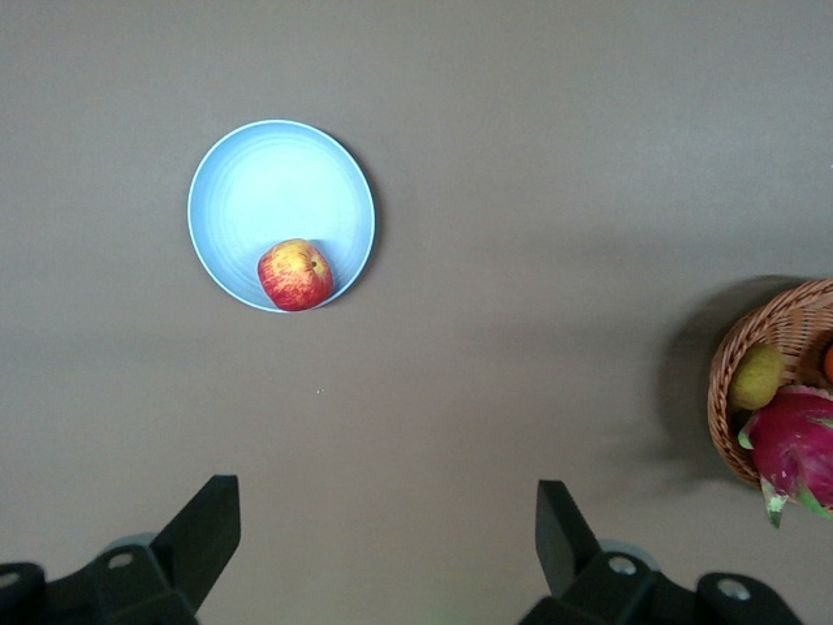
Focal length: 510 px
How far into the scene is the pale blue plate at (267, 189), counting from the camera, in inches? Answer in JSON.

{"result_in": 21.3}

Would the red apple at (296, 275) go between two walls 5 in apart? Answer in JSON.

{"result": true}

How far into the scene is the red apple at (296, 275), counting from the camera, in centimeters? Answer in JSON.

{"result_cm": 49.3}

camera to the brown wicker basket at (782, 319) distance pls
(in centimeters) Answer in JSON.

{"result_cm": 53.9}

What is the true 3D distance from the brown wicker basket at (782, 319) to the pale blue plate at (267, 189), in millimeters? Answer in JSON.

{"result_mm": 572}

